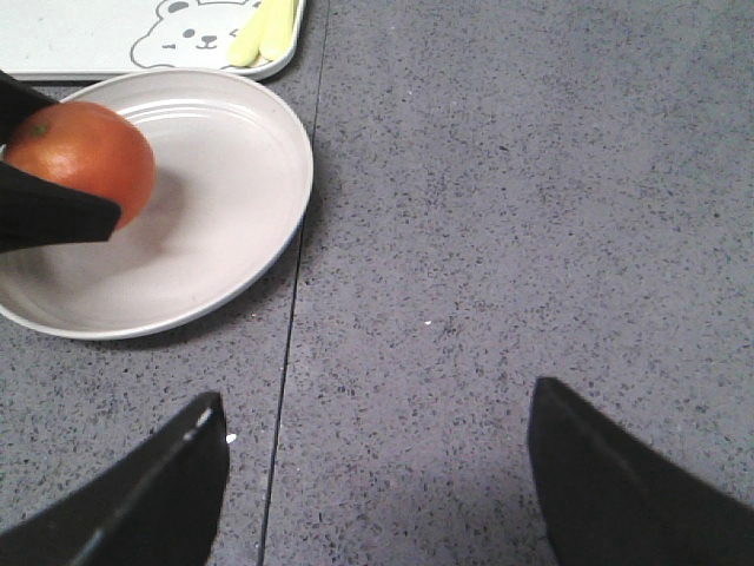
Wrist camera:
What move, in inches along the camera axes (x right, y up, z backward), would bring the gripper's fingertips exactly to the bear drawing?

(-5.8, 8.5, -13.3)

